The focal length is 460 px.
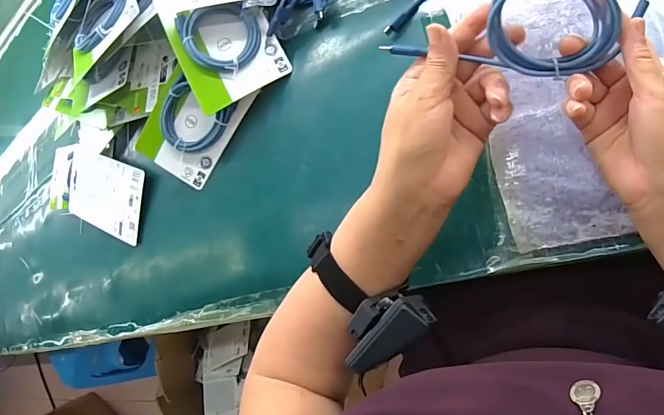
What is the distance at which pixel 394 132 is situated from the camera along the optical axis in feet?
0.931

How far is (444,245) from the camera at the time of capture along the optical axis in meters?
0.371

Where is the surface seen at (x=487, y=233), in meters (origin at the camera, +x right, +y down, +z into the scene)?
(0.125, 0.020, 0.351)

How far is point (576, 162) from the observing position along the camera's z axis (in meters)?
0.318

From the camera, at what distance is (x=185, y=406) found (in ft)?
3.452

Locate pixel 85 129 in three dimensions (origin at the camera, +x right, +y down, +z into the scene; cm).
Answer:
(-37.7, -12.6, 60.2)

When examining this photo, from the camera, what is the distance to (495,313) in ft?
1.219

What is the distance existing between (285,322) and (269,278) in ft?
0.371

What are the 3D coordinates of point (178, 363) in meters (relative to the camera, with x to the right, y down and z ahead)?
(-0.407, 0.366, 1.052)

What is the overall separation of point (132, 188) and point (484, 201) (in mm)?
443

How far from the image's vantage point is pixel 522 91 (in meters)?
0.344

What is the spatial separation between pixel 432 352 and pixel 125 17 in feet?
1.519

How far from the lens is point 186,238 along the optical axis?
0.522 m

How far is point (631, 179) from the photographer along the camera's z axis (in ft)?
0.783

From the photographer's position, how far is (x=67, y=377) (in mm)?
1100
